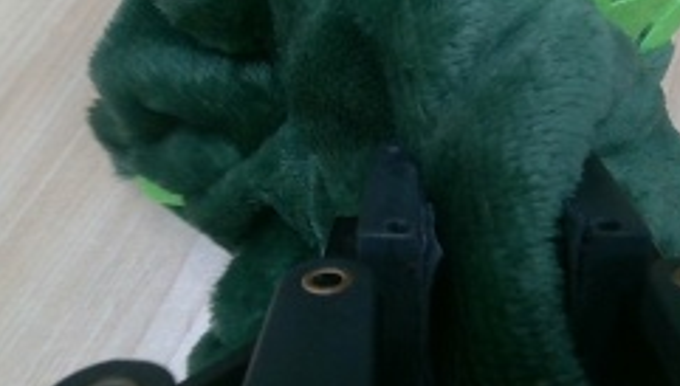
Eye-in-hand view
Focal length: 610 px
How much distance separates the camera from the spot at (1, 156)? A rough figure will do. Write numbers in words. Two hundred nine millimetres.
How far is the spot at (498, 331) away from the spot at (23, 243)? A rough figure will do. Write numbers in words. One hundred seventy-four millimetres.
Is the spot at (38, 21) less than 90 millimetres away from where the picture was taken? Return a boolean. False
